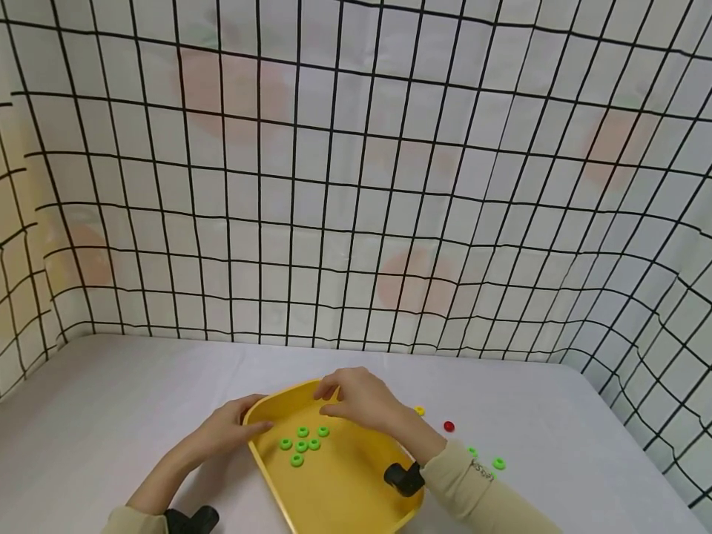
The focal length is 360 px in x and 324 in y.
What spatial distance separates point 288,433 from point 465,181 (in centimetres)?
50.7

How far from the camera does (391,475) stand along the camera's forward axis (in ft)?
1.351

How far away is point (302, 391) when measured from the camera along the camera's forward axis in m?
0.561

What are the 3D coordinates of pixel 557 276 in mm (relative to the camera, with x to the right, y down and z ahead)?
(374, 20, 650)

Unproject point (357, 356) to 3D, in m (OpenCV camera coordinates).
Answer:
(0.003, 0.198, 0.717)

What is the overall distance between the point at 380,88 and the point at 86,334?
2.309 feet

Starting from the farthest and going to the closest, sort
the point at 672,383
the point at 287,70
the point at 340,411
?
the point at 672,383
the point at 287,70
the point at 340,411

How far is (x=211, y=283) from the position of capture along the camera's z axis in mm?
652

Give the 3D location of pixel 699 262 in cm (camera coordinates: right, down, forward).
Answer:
(54.0, -0.8, 54.2)

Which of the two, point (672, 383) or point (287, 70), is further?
point (672, 383)

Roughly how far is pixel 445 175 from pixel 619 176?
29.3 cm

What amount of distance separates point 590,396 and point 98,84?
3.269 ft

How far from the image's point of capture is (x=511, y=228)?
60.5 centimetres

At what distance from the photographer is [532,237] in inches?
24.28

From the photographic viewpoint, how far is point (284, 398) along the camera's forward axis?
53.8cm

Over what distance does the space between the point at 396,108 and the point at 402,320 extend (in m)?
0.411

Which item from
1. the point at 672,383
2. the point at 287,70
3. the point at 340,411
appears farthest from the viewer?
the point at 672,383

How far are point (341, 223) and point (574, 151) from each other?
1.272 ft

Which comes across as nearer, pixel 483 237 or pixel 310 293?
pixel 483 237

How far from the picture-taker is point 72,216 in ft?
1.957

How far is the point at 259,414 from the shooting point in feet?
1.656

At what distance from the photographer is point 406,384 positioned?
0.656 meters

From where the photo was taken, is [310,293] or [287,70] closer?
[287,70]
